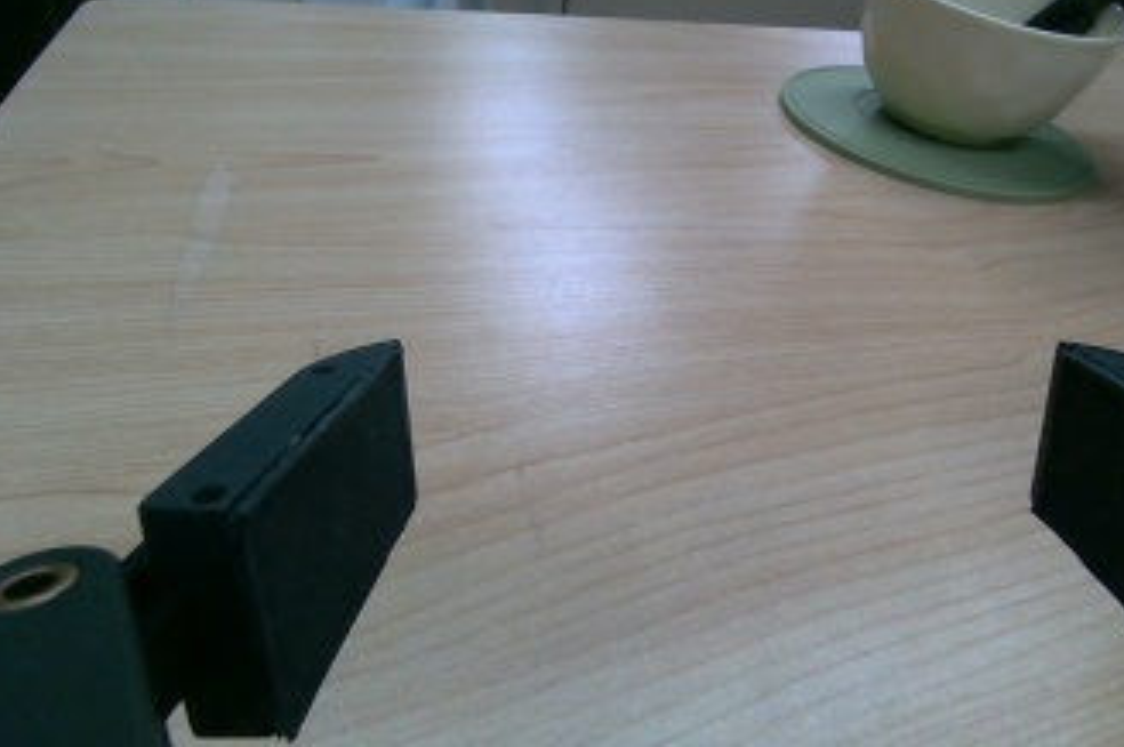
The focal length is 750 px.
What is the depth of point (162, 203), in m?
0.24
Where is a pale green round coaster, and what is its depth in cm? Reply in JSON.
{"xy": [1040, 169], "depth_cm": 35.5}
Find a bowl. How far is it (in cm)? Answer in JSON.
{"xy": [978, 77], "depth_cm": 32.5}
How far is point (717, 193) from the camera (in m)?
0.29
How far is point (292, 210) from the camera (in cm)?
24.3
